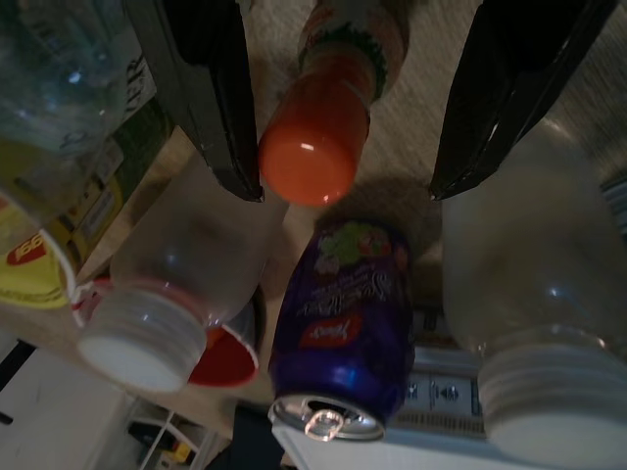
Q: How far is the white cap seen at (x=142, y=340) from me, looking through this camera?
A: The white cap seen at (x=142, y=340) sits about 11.7 centimetres away.
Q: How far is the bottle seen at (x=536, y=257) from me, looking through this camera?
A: The bottle seen at (x=536, y=257) sits about 11.4 centimetres away.
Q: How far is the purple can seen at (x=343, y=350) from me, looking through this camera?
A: The purple can seen at (x=343, y=350) sits about 15.4 centimetres away.
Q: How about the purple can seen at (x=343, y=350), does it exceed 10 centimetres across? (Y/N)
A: N.
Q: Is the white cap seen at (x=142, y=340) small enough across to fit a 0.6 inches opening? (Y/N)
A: N.
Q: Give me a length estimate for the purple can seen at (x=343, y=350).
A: Roughly 10.4 centimetres at its longest.
